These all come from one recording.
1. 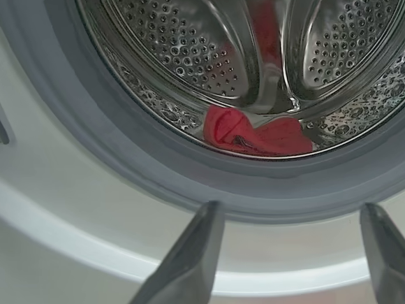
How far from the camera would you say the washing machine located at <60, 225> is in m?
0.281m or so.
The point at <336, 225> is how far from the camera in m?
Somewhere near 0.271m.
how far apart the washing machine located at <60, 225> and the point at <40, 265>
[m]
0.034m or so.
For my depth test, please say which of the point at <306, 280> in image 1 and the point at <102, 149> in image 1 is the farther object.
The point at <306, 280> in image 1.
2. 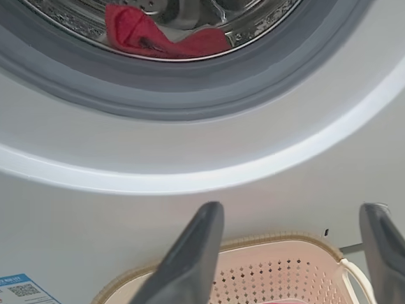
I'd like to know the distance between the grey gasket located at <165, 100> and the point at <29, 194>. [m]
That's roughly 0.137m.
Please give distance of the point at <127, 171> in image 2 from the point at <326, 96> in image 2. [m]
They're about 0.193m apart.
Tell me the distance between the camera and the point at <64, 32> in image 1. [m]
Around 0.217m.
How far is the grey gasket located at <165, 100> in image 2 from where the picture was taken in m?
0.294m or so.
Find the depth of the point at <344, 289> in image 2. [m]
The point at <344, 289> in image 2 sits about 0.332m away.
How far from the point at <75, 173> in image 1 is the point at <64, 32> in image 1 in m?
Around 0.094m.
